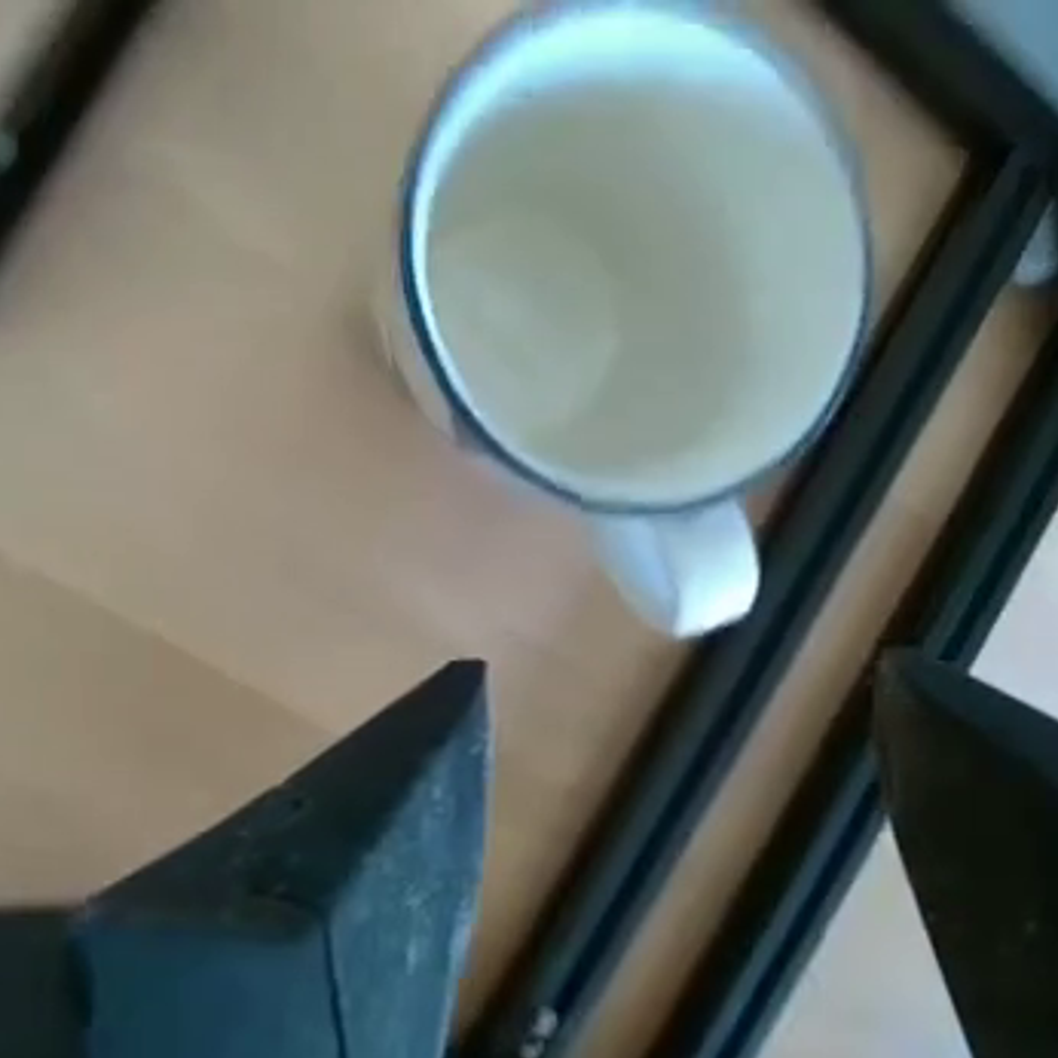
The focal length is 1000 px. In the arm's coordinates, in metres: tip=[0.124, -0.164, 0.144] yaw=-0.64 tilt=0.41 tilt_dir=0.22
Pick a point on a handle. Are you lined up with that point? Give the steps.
Handle: at (680, 561)
Spot straight below the gripper: (456, 592)
Gap right in the picture: about 0.026 m
Gap up in the picture: about 0.014 m
Picture right, in the arm's axes = (cos(yaw), sin(yaw)) = (cos(-0.64), sin(-0.64)) = (0.802, -0.597)
Picture up, in the arm's axes = (-sin(yaw), cos(yaw)) = (0.597, 0.802)
Move = gap right * picture right + gap up * picture up = 0.026 * (0.802, -0.597) + 0.014 * (0.597, 0.802) = (0.029, -0.004) m
Goal = tip + move = (0.124, -0.164) + (0.029, -0.004) = (0.153, -0.168) m
Length of the move = sqrt(0.029^2 + (-0.004)^2) = 0.029 m
Lined up (within 0.02 m)? 0.029 >= 0.02, so no
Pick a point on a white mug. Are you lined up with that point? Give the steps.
White mug: at (625, 295)
Spot straight below the gripper: (456, 592)
Gap right in the picture: about 0.045 m
Gap up in the picture: about 0.080 m
Picture right, in the arm's axes = (cos(yaw), sin(yaw)) = (cos(-0.64), sin(-0.64)) = (0.802, -0.597)
Picture up, in the arm's axes = (-sin(yaw), cos(yaw)) = (0.597, 0.802)
Move = gap right * picture right + gap up * picture up = 0.045 * (0.802, -0.597) + 0.080 * (0.597, 0.802) = (0.084, 0.037) m
Goal = tip + move = (0.124, -0.164) + (0.084, 0.037) = (0.208, -0.127) m
Length of the move = sqrt(0.084^2 + 0.037^2) = 0.092 m
Lined up (within 0.02 m)? 0.092 >= 0.02, so no
